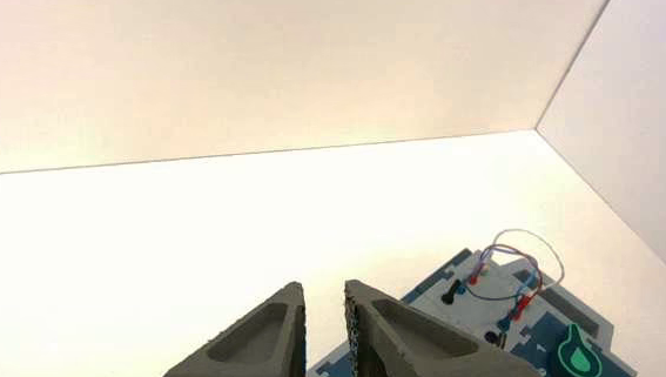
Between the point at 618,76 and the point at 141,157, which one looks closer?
the point at 141,157

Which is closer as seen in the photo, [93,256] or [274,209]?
[93,256]

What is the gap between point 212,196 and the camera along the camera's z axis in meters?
0.696

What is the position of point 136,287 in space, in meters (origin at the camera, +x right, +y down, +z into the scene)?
(-0.227, 0.114, 0.566)

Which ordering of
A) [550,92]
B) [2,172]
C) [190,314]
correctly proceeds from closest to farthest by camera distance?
[190,314] → [2,172] → [550,92]

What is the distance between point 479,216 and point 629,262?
0.227m

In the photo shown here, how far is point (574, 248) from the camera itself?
30.68 inches

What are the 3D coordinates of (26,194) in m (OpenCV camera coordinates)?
(-0.398, 0.007, 0.627)

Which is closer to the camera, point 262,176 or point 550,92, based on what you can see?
point 262,176

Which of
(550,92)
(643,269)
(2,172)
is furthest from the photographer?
(550,92)

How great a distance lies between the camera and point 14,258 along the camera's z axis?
1.821 feet

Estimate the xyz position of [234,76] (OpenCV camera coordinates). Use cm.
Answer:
(-13.3, -14.8, 67.8)

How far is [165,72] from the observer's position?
63.4cm

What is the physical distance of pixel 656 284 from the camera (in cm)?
76.1

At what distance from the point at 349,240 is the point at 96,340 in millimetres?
338

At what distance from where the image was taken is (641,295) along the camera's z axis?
73.8 cm

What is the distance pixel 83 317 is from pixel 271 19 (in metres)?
0.418

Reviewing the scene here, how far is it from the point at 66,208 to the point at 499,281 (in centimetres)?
53.5

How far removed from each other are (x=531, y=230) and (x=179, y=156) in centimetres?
53.6

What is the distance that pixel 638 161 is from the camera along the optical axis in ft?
2.732

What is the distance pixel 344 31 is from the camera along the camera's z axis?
0.695 m

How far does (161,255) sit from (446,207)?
0.424m

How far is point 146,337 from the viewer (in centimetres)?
52.2
